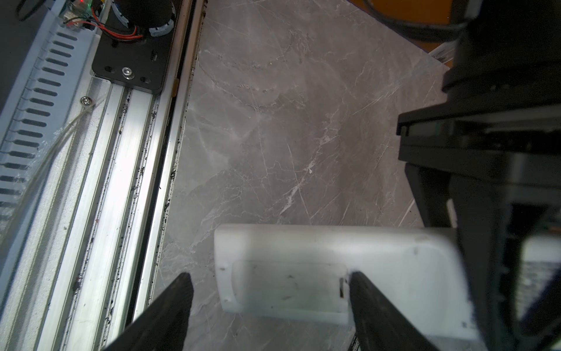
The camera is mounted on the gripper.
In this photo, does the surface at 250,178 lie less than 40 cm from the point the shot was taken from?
Yes.
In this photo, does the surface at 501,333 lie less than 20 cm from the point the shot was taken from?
Yes.
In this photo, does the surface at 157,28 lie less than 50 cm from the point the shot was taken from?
Yes.
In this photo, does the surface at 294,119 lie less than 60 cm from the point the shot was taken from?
Yes.
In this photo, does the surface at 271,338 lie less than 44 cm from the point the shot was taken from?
Yes.
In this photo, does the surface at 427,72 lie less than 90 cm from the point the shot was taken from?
Yes.
